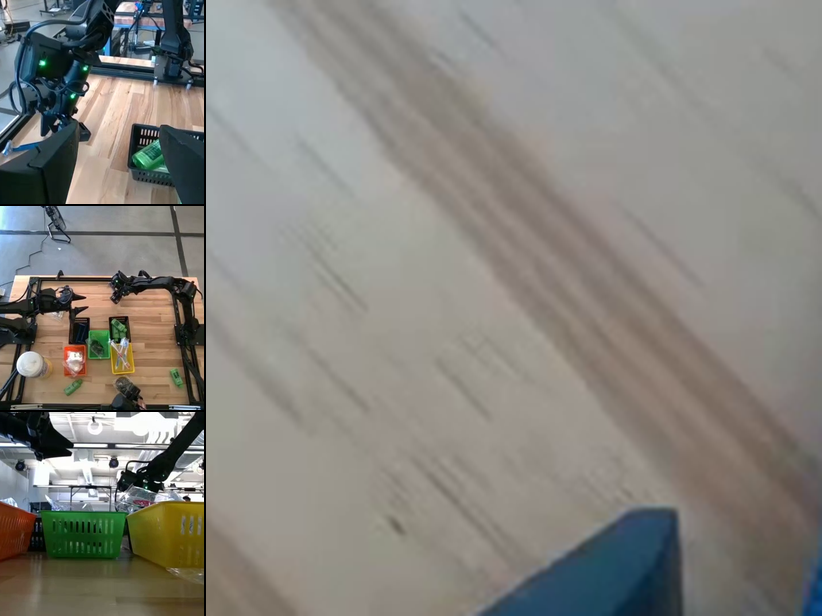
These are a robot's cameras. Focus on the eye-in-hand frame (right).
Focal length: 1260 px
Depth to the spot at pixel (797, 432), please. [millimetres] approx. 105 mm
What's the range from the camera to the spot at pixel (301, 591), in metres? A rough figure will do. approx. 0.11 m
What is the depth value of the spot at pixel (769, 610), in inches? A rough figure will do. approx. 4 in
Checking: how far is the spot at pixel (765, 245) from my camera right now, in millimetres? approx. 108 mm
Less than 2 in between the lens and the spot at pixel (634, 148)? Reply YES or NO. NO
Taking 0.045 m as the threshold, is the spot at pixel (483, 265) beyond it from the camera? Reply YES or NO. YES
